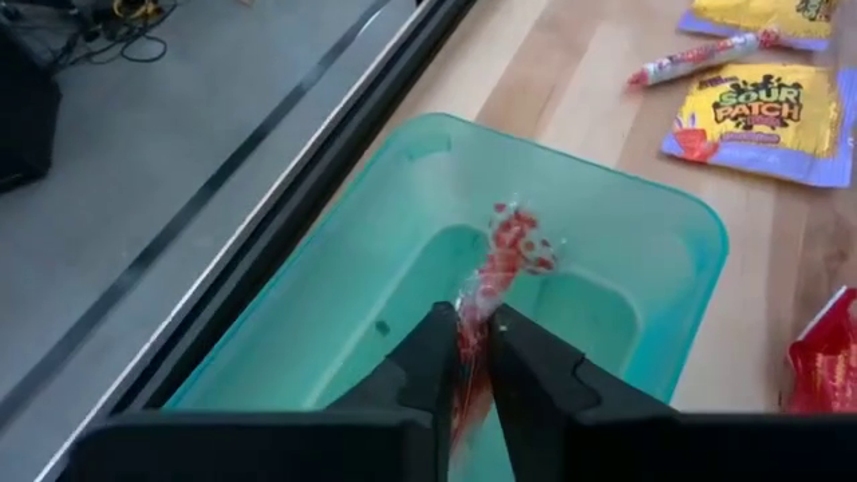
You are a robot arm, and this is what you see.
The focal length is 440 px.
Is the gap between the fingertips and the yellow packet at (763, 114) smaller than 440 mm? yes
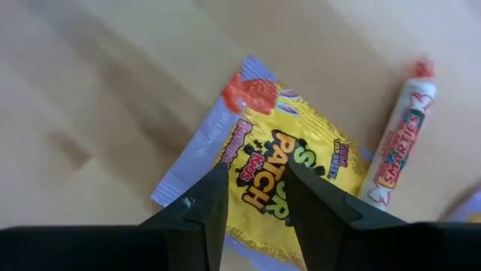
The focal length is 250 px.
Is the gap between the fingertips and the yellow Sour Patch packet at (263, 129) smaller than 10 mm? no
